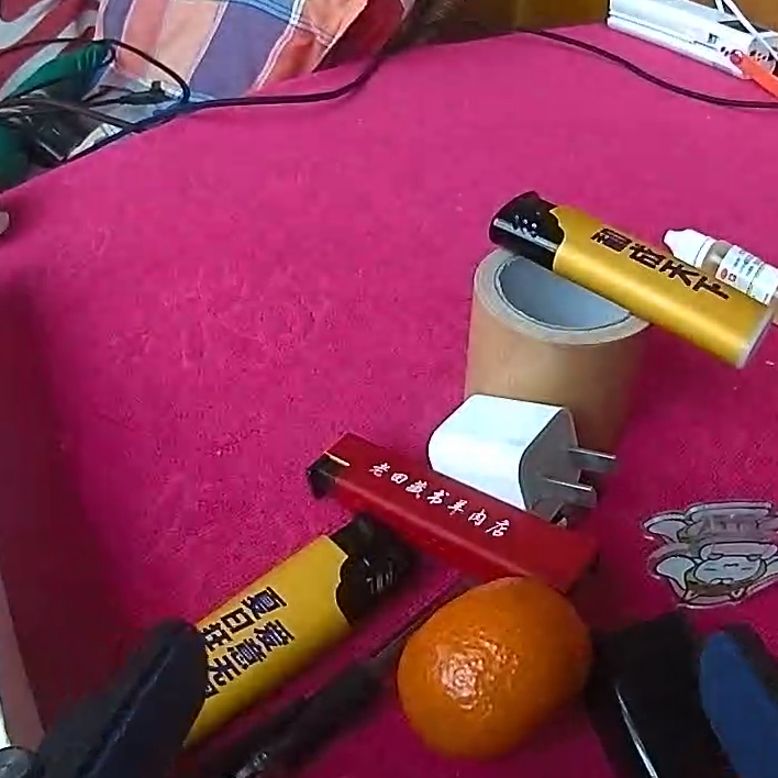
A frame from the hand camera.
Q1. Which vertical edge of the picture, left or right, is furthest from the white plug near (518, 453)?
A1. left

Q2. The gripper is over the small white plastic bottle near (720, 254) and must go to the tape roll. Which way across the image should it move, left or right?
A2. left

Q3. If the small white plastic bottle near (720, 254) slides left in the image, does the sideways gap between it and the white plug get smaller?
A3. yes

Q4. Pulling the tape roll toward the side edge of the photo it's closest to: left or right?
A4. right

